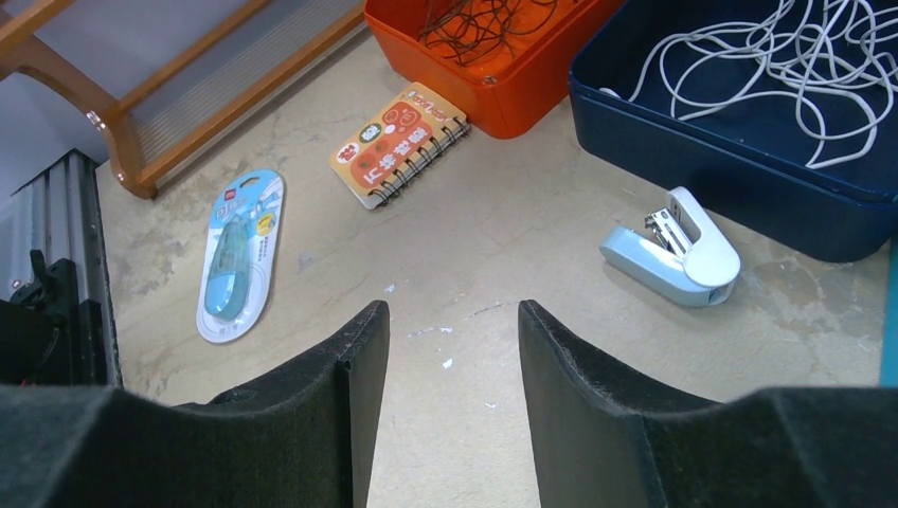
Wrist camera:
[request] If the camera swivels sideways, in which direction, left or right, is the stapler at (687,267) lost before it is ever centred?
[reply] Left
[request] To slip past the stapler at (687,267) without contact, should the gripper travel along the right or left part of the frame?
[reply] Left
[request] Would it be incorrect to say the small notebook at (419,126) sits farther from the lens than the stapler at (687,267)?
[reply] No
[request] If the camera swivels sideways, in which direction, right or left, does the navy tray at (734,153) get centred before it is lost?
[reply] Right
